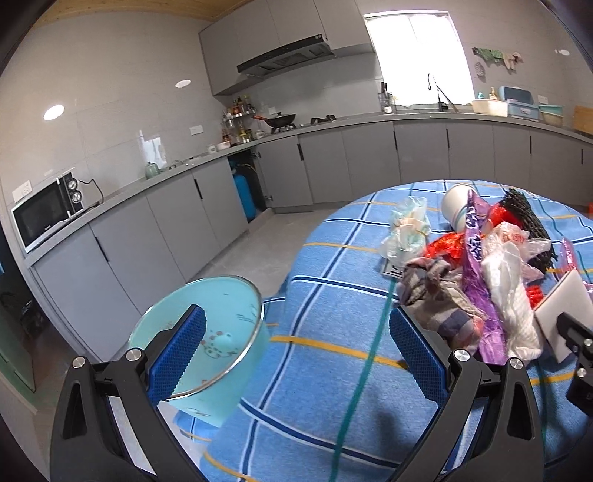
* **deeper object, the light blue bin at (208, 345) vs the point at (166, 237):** the point at (166, 237)
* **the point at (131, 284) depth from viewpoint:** 1.02 meters
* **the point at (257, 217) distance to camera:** 2.15 meters
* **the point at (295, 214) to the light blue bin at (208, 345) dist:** 1.89 meters
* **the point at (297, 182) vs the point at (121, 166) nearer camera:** the point at (121, 166)
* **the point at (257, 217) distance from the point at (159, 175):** 1.10 meters
